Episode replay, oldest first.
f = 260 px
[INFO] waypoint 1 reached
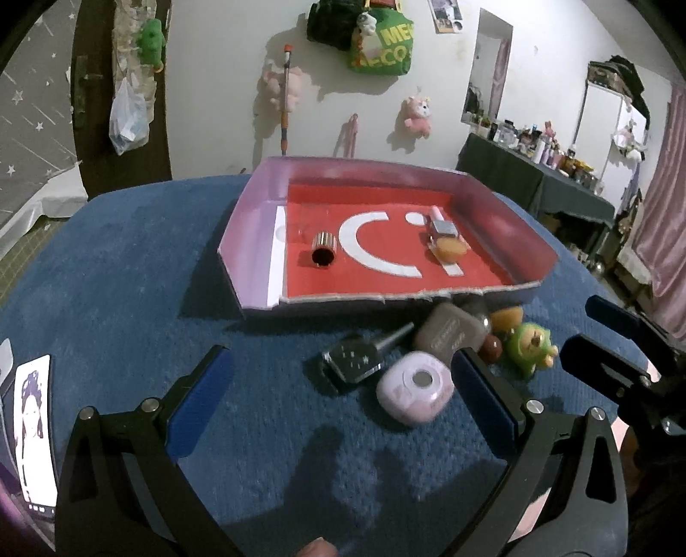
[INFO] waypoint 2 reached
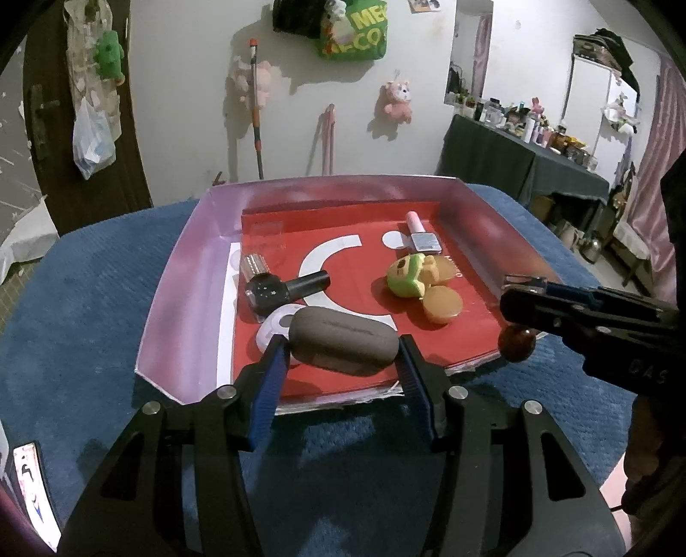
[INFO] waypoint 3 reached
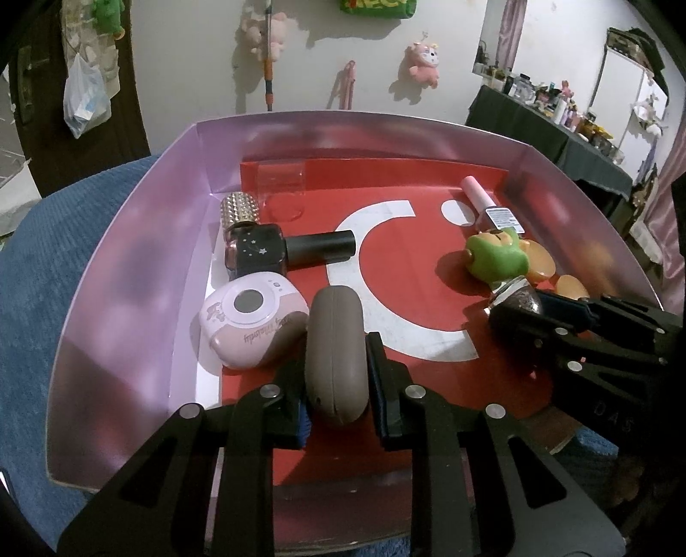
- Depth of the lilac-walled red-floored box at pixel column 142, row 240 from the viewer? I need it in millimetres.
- 104 mm
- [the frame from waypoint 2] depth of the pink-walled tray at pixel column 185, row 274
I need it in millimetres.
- 194 mm
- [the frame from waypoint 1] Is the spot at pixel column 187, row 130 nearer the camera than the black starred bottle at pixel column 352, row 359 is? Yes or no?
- No
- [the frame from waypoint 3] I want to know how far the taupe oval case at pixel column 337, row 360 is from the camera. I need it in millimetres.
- 80 mm
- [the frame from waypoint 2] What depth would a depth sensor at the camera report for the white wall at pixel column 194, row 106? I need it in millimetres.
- 991 mm
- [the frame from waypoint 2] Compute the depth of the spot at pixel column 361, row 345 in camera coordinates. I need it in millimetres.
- 106 mm
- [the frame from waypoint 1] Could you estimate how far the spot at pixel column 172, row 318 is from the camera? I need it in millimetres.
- 193 mm
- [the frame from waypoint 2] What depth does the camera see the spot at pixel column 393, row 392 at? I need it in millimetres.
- 143 mm
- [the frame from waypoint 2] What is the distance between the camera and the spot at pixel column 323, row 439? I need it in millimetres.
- 152 mm
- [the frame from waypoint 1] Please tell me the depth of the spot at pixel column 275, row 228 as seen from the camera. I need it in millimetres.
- 312 mm
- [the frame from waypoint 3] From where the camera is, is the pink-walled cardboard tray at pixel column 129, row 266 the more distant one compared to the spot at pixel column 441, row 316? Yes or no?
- No
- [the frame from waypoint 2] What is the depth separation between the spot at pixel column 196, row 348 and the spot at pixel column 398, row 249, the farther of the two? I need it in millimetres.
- 115 mm
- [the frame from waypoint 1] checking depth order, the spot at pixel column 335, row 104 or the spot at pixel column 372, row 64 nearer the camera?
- The spot at pixel column 372, row 64
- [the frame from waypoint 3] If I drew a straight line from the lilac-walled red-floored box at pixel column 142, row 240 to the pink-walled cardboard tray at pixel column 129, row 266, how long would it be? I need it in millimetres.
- 18 mm
